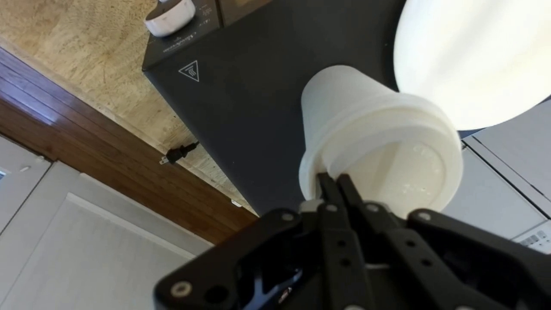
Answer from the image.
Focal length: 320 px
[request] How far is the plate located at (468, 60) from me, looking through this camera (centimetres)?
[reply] I'd say 25.5cm.
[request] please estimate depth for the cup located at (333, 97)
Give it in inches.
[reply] 7.8in.
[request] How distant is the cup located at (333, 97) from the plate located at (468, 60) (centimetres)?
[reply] Estimated: 13.9cm.
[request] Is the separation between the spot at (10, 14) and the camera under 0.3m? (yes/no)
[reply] No
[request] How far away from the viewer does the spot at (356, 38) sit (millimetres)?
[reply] About 235mm.
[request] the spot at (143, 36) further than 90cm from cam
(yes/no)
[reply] No
